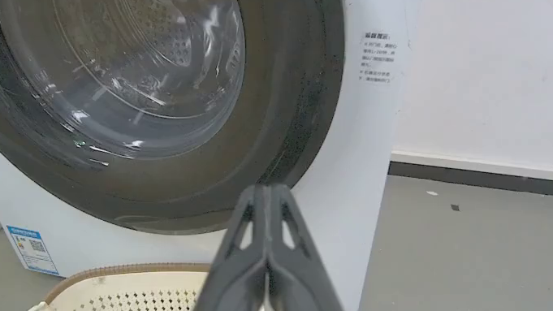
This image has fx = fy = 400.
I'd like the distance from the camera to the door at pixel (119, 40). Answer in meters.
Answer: 0.478 meters
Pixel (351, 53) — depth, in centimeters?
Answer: 38.2 centimeters
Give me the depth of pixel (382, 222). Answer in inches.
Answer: 35.1 inches
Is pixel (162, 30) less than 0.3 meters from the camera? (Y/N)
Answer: N
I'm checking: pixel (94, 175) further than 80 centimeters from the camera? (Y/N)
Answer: N
